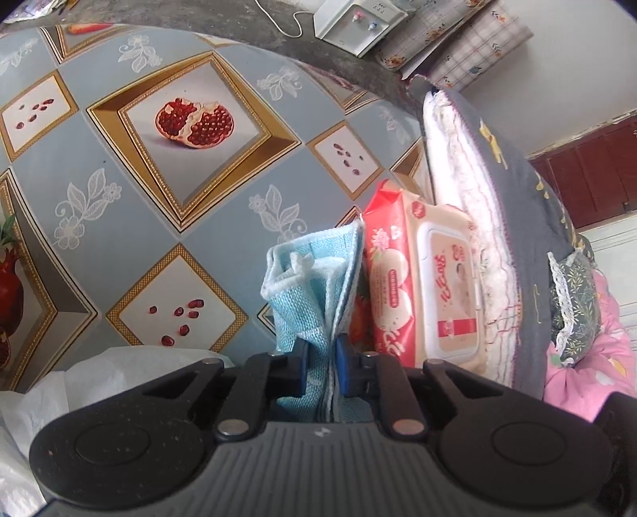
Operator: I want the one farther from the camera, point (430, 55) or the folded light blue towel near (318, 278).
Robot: Point (430, 55)
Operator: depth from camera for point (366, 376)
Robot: 10.1 centimeters
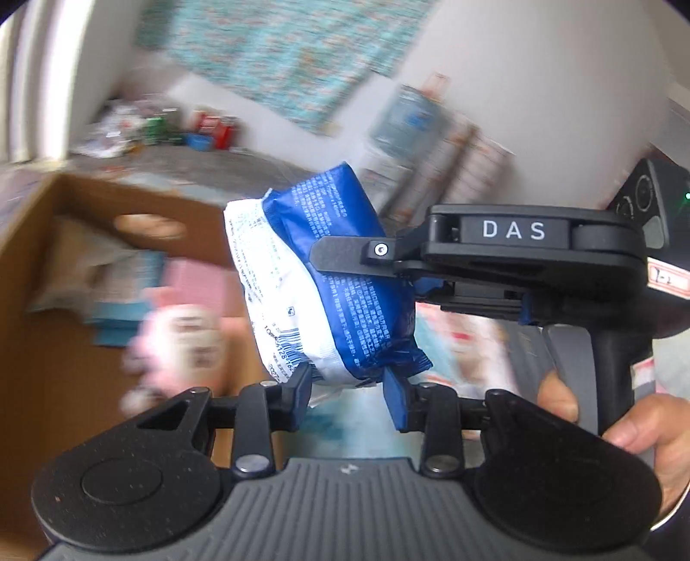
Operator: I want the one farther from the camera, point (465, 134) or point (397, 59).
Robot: Point (465, 134)
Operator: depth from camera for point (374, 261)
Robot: 11.8 centimeters
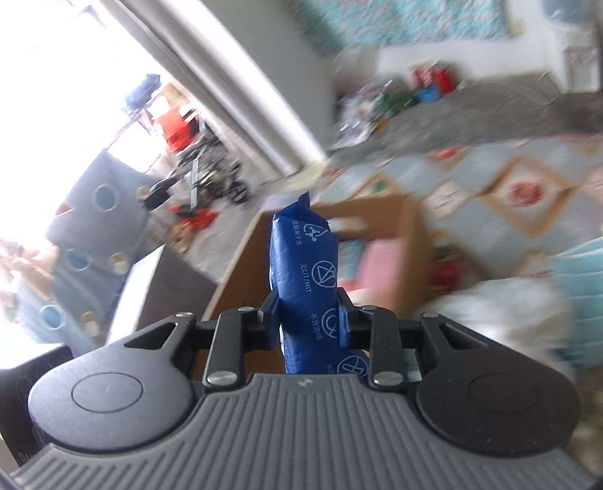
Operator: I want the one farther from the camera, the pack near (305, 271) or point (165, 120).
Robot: Point (165, 120)
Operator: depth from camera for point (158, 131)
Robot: 214.2 centimeters
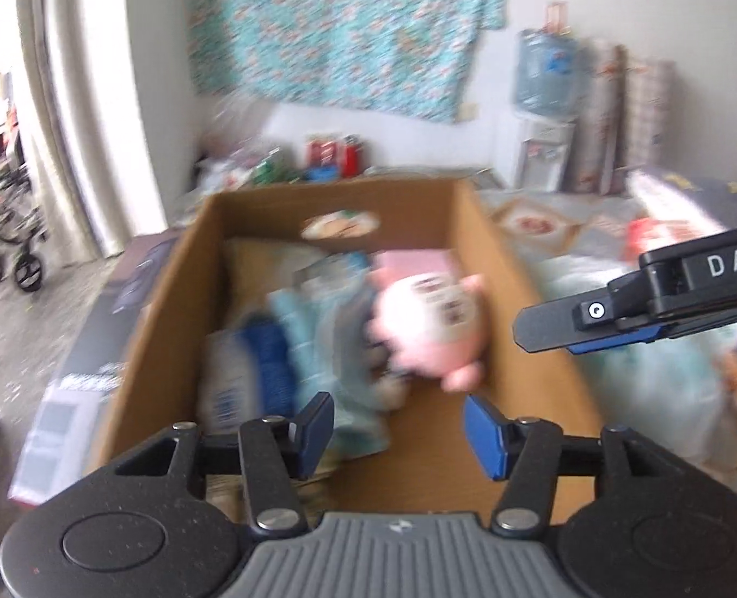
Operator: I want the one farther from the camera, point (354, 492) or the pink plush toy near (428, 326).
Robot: The pink plush toy near (428, 326)
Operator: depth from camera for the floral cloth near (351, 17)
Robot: 146.6 centimeters
